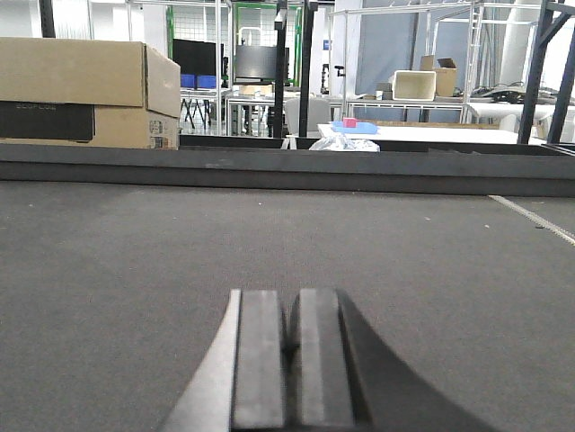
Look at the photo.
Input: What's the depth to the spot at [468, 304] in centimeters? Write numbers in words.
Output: Forty-nine centimetres.
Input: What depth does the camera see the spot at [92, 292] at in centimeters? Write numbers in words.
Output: Forty-nine centimetres.
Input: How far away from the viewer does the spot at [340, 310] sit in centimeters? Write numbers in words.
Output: Eleven centimetres.
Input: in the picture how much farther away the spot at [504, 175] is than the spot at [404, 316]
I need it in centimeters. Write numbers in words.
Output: Forty-four centimetres.
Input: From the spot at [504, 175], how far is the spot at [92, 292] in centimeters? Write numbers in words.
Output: Seventy-nine centimetres.
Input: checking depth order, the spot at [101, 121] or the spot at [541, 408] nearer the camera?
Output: The spot at [541, 408].
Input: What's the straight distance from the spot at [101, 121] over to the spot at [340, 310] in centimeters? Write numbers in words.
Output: Ninety-four centimetres.
